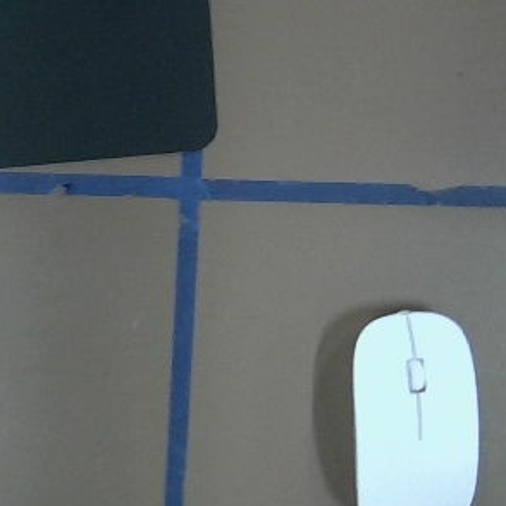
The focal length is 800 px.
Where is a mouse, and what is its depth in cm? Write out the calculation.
Position in the image: (415, 391)
Opposite edges: (355, 422), (477, 422)
Size in pixels = 477 - 355 = 122 px
True size ≈ 5.7 cm
Depth = focal length · true size / size in pixels = 800 · 5.7 / 122 = 37.4 cm
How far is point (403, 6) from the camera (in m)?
0.356
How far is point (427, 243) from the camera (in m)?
0.377
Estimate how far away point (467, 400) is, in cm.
37.0
